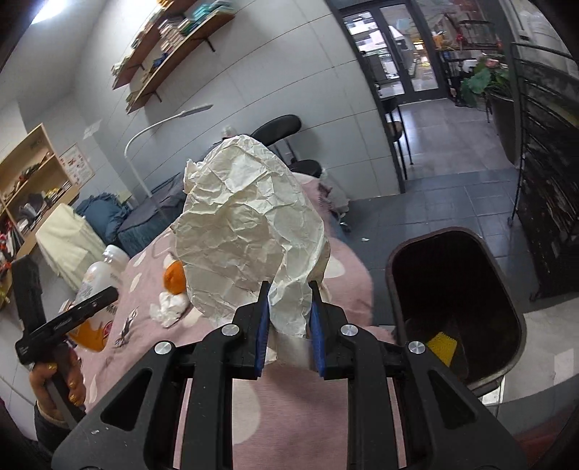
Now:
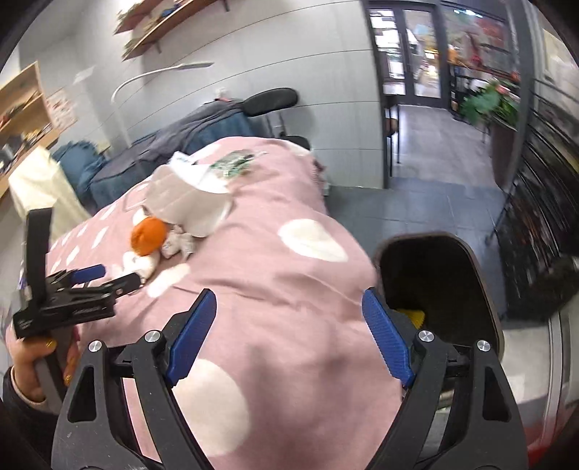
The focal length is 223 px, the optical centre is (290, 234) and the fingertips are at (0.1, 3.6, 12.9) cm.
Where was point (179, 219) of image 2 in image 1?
[203, 260]
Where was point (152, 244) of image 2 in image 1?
[183, 283]
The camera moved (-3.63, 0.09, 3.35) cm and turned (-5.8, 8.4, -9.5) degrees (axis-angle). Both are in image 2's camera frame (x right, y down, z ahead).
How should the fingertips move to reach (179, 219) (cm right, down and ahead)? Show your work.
Match in image 1: (203, 260)
Lens distortion: too large to triangulate
Estimated depth ≈ 26.0 cm
Right of the camera ≈ -14.3 cm
Down from the camera ≈ -1.8 cm
From the fingertips = (right, down, depth) − fingertips = (-14.3, -1.8, 26.0) − (0.1, 3.6, 12.9) = (-14.4, -5.4, 13.1) cm
Between the fingers? no
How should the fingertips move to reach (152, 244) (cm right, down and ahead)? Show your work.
Match in image 1: (183, 283)
Lens distortion: too large to triangulate
Estimated depth ≈ 26.7 cm
Right of the camera ≈ -19.1 cm
Down from the camera ≈ 1.4 cm
From the fingertips = (right, down, depth) − fingertips = (-19.1, 1.4, 26.7) − (0.1, 3.6, 12.9) = (-19.2, -2.2, 13.8) cm
Between the fingers? no
